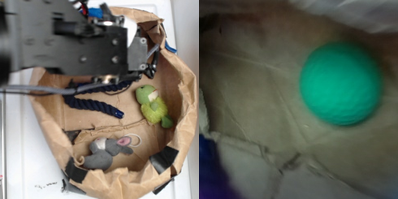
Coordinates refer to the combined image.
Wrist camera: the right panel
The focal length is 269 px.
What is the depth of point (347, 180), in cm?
13.0
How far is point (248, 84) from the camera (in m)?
0.14
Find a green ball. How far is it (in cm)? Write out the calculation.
Position in the image: (341, 84)
Edges: (304, 64), (379, 102)
Size in pixels = sqrt((379 - 304)**2 + (102 - 64)**2) = 84 px
Physical size ~ 4.0 cm
Depth = focal length * physical size / size in pixels = 269 * 4.0 / 84 = 12.8 cm
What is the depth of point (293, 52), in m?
0.15
